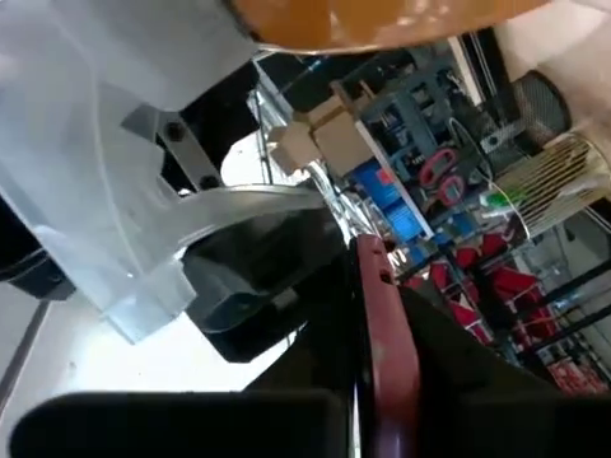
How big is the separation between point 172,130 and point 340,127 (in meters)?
2.844

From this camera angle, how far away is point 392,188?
3266mm

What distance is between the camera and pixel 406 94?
291.0cm

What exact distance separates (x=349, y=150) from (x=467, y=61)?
2.405 metres

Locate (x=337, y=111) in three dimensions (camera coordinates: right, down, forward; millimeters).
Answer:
(244, -868, 3041)

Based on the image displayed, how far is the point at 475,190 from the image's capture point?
512mm

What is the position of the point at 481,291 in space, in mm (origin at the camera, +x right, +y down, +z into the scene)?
(1300, 464, 2941)

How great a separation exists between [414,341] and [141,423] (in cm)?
5.0

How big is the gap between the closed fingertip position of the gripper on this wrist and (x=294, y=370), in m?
0.049

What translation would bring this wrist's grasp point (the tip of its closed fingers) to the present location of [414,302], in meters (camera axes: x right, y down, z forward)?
(0.007, -0.003, -0.016)

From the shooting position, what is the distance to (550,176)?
1.441 ft

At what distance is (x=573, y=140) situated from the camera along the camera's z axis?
43.8cm

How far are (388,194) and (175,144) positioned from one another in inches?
127.56

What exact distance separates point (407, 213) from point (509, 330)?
1231 millimetres

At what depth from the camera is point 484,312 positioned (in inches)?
108.88

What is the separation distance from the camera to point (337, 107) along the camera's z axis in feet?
10.026

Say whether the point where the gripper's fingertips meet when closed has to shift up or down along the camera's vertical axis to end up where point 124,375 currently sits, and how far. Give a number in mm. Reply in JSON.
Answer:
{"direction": "down", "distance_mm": 942}

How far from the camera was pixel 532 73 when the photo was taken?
447 mm

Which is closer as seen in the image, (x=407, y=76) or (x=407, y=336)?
(x=407, y=336)

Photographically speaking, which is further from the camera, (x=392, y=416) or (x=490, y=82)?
(x=490, y=82)

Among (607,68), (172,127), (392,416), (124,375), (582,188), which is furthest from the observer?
(124,375)

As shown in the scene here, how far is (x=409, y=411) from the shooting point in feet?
0.211

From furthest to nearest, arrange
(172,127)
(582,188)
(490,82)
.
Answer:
(490,82), (582,188), (172,127)

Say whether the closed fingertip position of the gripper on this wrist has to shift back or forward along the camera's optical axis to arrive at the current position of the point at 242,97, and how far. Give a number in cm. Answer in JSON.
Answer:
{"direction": "forward", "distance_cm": 3.8}

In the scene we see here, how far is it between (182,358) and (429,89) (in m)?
2.683

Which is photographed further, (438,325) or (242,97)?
(242,97)

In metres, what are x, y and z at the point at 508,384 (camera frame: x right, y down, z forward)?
(0.029, 0.022, 0.057)
